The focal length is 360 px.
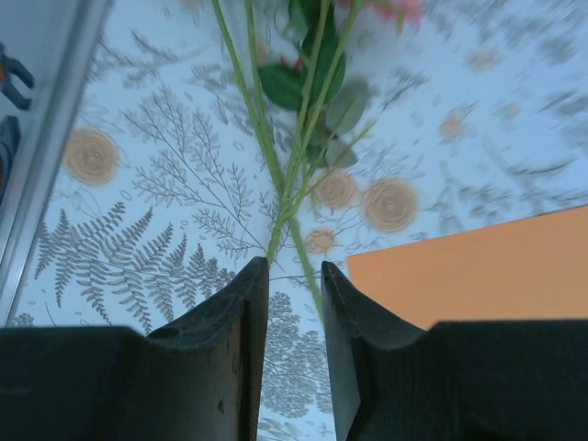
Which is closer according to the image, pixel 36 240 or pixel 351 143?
pixel 351 143

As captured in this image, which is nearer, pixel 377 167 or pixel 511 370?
pixel 511 370

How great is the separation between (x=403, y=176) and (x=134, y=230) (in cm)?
19.9

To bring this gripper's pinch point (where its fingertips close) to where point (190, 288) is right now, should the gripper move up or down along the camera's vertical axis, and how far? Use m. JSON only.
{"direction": "down", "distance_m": 0.032}

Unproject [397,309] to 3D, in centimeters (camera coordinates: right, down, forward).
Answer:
(8.0, 6.6, 27.0)

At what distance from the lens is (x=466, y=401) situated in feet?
0.097

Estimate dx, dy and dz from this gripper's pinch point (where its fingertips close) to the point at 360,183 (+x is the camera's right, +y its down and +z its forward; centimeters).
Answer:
(4.8, -4.5, 10.4)

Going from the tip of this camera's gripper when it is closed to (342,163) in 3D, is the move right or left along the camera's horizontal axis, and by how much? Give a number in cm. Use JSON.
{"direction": "right", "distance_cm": 3.5}

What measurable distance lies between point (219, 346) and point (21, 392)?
33 millimetres

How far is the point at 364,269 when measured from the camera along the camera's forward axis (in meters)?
0.265

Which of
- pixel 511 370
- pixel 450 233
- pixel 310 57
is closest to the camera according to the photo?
pixel 511 370

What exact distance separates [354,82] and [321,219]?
9.6cm

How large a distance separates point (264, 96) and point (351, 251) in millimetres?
126

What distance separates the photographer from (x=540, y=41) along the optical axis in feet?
0.764

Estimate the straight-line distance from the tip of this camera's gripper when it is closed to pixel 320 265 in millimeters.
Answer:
119

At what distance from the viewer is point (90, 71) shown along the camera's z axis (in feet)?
0.809

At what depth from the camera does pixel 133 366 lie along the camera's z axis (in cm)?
3.5

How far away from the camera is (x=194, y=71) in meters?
0.244

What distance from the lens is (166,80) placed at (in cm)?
24.6

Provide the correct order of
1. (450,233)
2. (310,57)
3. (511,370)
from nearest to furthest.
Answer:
(511,370)
(310,57)
(450,233)

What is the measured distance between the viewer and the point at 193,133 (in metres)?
0.252

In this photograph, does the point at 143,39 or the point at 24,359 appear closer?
the point at 24,359

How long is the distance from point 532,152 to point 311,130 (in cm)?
15.3

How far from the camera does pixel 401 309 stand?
27.0 cm

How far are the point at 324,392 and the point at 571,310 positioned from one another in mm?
196

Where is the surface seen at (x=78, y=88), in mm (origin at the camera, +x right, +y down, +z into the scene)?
(-149, -93, 250)

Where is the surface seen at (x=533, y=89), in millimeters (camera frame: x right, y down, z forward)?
(163, -88, 238)
